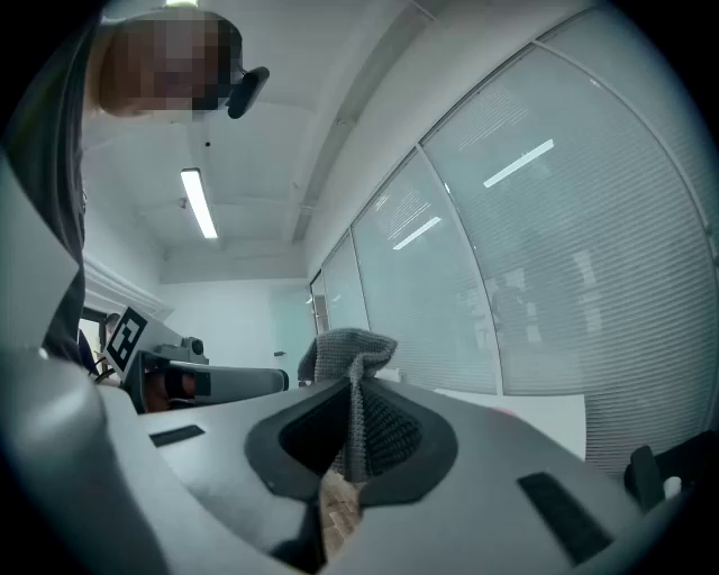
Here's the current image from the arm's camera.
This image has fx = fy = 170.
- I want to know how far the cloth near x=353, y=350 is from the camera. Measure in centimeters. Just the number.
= 9.9
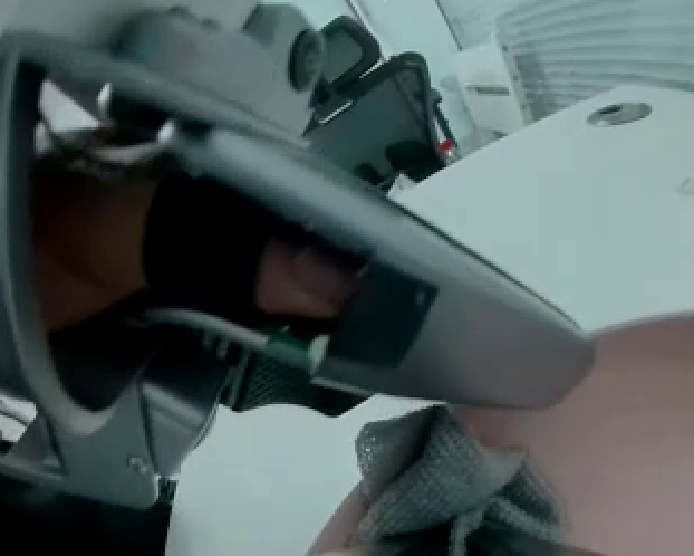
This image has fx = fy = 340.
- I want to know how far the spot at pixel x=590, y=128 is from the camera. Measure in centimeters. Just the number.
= 26.6
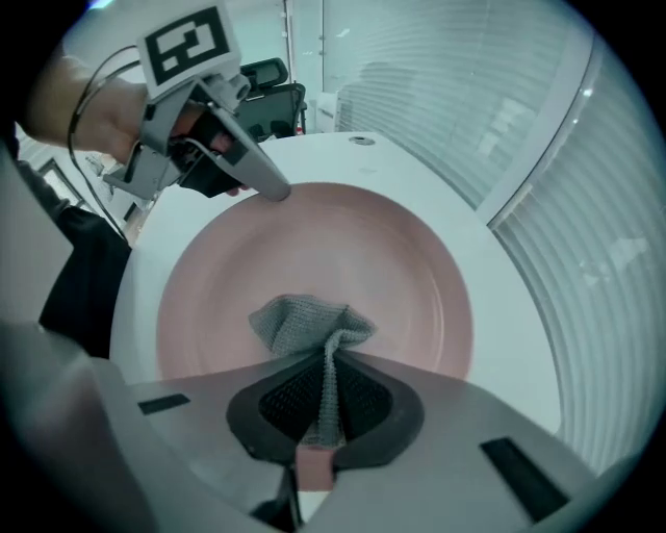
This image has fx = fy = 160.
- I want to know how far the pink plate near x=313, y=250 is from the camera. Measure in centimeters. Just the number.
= 16.0
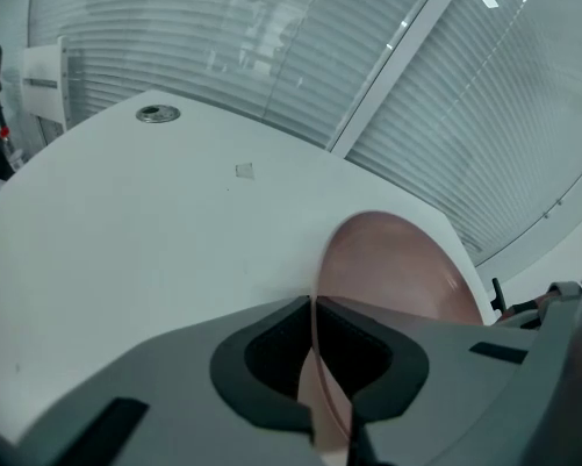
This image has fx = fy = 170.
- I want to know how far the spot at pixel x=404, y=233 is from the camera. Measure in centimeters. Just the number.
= 18.5
